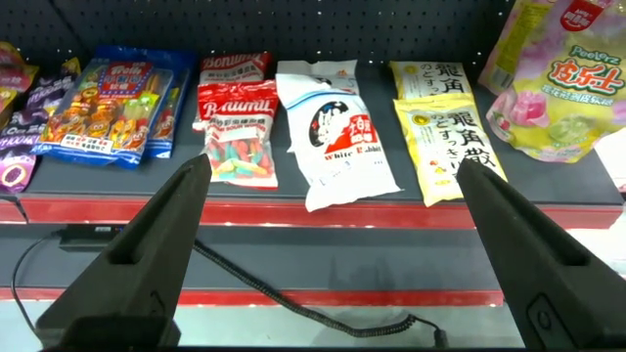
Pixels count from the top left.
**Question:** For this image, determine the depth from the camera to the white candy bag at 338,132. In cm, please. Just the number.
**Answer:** 45.0

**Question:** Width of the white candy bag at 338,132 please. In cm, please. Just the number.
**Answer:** 11.6

